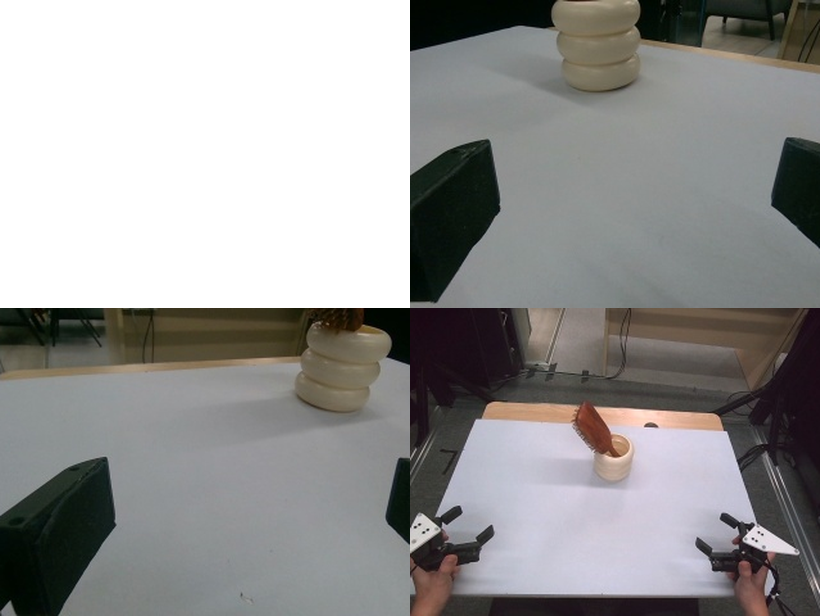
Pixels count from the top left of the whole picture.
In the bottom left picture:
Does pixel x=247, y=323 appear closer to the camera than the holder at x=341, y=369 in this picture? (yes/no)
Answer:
no
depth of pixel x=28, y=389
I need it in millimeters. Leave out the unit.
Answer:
351
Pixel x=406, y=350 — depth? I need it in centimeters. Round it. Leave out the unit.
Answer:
105
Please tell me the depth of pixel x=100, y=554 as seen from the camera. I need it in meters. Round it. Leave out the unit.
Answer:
0.17
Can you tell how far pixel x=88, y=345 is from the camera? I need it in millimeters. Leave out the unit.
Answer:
2918
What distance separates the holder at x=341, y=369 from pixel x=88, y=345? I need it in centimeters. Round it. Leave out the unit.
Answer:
311
